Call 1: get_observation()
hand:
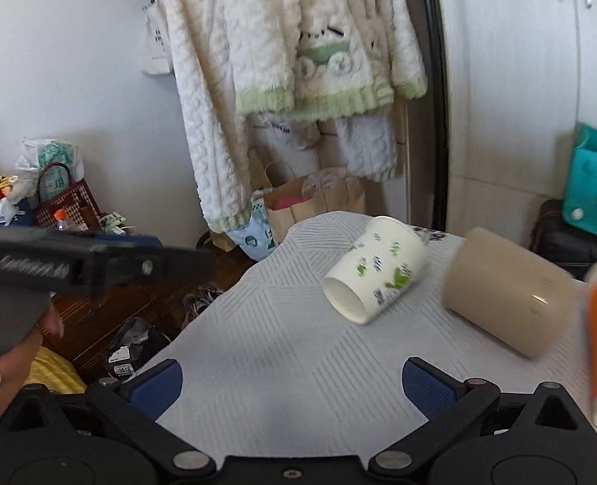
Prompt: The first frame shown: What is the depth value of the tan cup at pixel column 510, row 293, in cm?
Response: 21.6 cm

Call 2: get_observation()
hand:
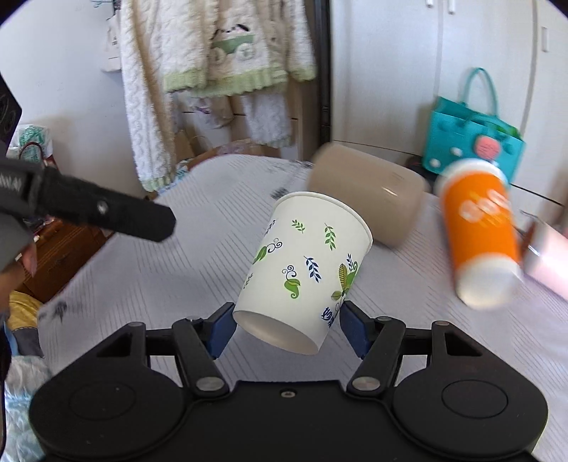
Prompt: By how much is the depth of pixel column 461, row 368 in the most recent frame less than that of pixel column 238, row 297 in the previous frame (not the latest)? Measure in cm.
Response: 29.3 cm

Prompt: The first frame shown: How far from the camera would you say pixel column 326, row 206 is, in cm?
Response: 104.3 cm

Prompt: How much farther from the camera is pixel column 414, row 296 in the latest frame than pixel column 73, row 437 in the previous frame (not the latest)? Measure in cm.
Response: 15.7 cm

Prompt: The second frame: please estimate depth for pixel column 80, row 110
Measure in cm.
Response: 82.7 cm

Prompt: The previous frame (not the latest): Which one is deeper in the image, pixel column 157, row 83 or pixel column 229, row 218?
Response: pixel column 157, row 83

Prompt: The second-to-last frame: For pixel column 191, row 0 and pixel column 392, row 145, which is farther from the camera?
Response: pixel column 392, row 145

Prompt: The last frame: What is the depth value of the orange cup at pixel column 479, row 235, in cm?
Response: 18.0 cm

